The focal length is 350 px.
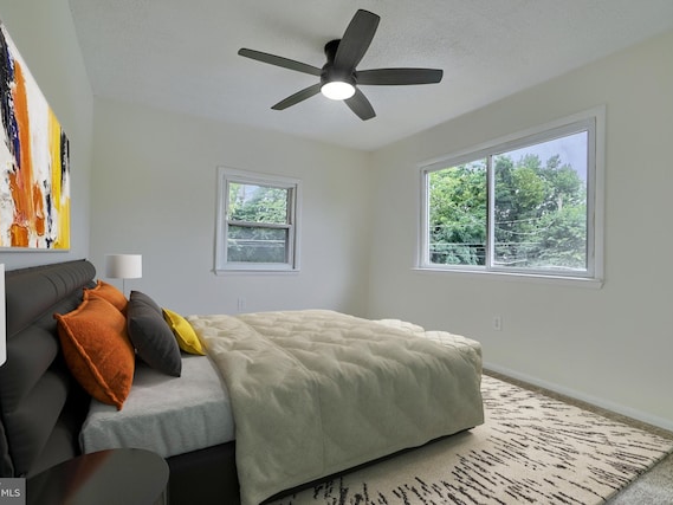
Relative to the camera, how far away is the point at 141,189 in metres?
3.44

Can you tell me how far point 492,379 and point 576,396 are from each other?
0.59 metres

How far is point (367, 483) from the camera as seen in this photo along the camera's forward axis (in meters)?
1.63

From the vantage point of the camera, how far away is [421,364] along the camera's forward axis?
185 cm

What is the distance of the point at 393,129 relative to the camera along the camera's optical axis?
412cm

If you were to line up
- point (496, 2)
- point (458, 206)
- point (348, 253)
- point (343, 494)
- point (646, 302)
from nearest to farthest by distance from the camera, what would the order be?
1. point (343, 494)
2. point (496, 2)
3. point (646, 302)
4. point (458, 206)
5. point (348, 253)

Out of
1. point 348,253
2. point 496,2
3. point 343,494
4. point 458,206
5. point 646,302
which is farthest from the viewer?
point 348,253

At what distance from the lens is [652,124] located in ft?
8.01

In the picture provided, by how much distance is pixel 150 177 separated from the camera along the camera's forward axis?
3490 mm

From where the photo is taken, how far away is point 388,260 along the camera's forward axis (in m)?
4.65

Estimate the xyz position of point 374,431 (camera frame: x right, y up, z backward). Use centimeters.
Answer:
(17, -84, -164)

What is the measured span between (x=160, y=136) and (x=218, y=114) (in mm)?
641

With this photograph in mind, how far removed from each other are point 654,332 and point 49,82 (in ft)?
12.7

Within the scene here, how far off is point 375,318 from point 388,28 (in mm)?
3476

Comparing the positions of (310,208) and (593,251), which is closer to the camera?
(593,251)

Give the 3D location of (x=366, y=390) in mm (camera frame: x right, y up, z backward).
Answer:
(134, -645, -1633)

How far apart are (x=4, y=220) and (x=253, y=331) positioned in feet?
4.53

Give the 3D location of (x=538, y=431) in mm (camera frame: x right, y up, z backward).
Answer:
(1237, -1097, -2200)

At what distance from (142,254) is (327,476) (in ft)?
9.47

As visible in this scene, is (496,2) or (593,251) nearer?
(496,2)

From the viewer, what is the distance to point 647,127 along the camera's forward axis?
2.46m

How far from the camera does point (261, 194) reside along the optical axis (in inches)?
166

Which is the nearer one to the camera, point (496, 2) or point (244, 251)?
point (496, 2)
